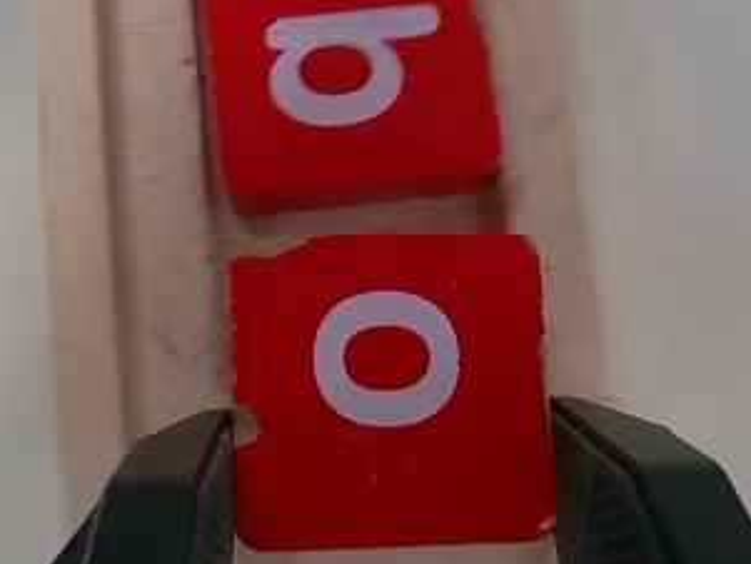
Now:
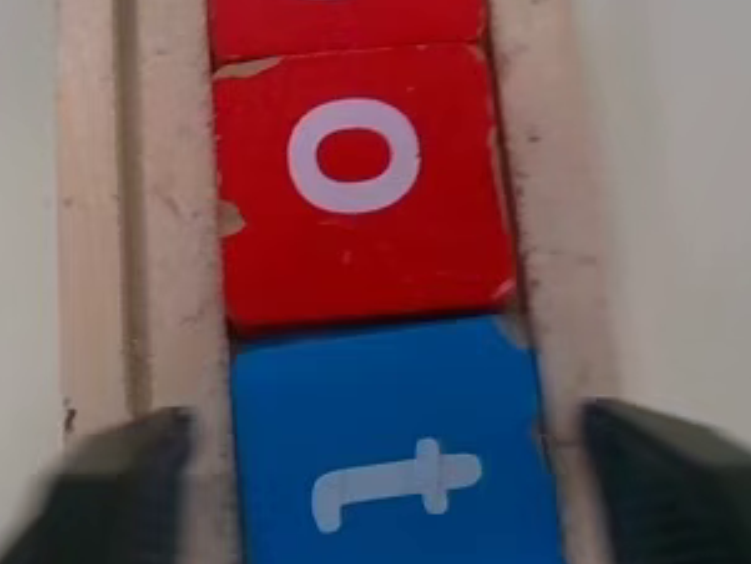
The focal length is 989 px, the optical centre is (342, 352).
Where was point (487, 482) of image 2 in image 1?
moved
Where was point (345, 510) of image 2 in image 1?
moved
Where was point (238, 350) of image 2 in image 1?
moved
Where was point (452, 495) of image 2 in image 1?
moved
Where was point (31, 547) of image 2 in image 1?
on the gripper
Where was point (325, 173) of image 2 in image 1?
moved
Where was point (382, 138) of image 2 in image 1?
moved
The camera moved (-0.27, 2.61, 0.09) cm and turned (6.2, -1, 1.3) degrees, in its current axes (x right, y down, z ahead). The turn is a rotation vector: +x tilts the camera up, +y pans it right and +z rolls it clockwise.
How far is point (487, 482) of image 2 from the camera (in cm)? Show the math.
Match in image 1: it moved, so can't triangulate
Estimated depth ≈ 9.9 cm
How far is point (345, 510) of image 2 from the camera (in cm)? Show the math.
Match in image 1: it moved, so can't triangulate
Estimated depth ≈ 9.9 cm
